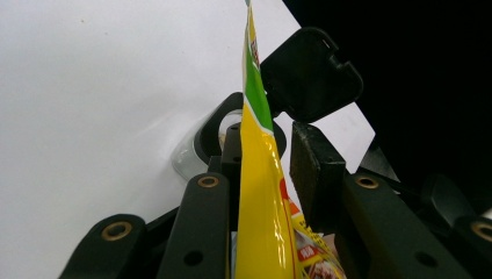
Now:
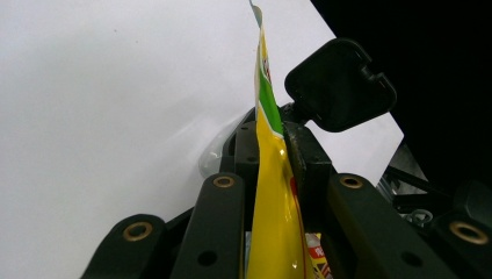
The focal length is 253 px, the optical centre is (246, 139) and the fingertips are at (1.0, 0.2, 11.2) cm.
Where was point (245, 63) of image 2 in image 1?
[219, 58]
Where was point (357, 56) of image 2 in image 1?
[325, 44]
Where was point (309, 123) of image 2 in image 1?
[281, 115]
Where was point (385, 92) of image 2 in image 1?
[353, 80]
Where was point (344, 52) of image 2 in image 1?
[312, 41]
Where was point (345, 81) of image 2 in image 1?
[314, 71]
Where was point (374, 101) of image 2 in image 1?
[342, 90]
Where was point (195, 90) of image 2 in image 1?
[168, 84]
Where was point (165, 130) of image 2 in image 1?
[135, 124]
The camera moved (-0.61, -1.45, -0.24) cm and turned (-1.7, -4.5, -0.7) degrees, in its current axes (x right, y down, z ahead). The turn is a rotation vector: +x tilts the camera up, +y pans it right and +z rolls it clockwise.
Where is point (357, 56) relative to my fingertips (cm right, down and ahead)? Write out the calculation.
Same point in image 1: (325, 44)
Lens distortion: small
With the camera's turn undone = (325, 44) rotated by (1.7, 4.5, 0.7) degrees = (350, 34)
Disparity in y = 34 − 56 = -22 px
Pixels from centre = 34 − 139 = -105 px
Depth = (focal length × move down − pixels from centre × move ahead) ÷ disparity = (253 × (-1.45) − (-105) × (-0.24)) ÷ (-22) = (-366.85 − 25.2) ÷ (-22) = -392.05 ÷ (-22) = 17.8 cm
Right of the camera = (x − centre x) × depth ÷ focal length = (357 − 246) × 17.8 ÷ 253 = 7.8 cm
Down from the camera = (y − centre y) × depth ÷ focal length = (56 − 139) × 17.8 ÷ 253 = -5.8 cm
From the fingertips = (right, down, depth) − fingertips = (7.8, -5.8, 17.8) − (1.0, 0.2, 11.2) = (6.8, -6.0, 6.6) cm
Is that point where the fingertips would close? no
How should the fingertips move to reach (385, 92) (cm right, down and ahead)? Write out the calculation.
Same point in image 1: (353, 80)
Lens distortion: small
With the camera's turn undone = (353, 80) rotated by (1.7, 4.5, 0.7) degrees = (379, 71)
Disparity in y = 71 − 92 = -21 px
Pixels from centre = 71 − 139 = -68 px
Depth = (focal length × move down − pixels from centre × move ahead) ÷ disparity = (253 × (-1.45) − (-68) × (-0.24)) ÷ (-21) = (-366.85 − 16.32) ÷ (-21) = -383.17 ÷ (-21) = 18.2 cm
Right of the camera ≈ 10.2 cm
Down from the camera ≈ -3.4 cm
From the fingertips = (right, down, depth) − fingertips = (10.2, -3.4, 18.2) − (1.0, 0.2, 11.2) = (9.2, -3.6, 7.0) cm
Is that point where the fingertips would close? no
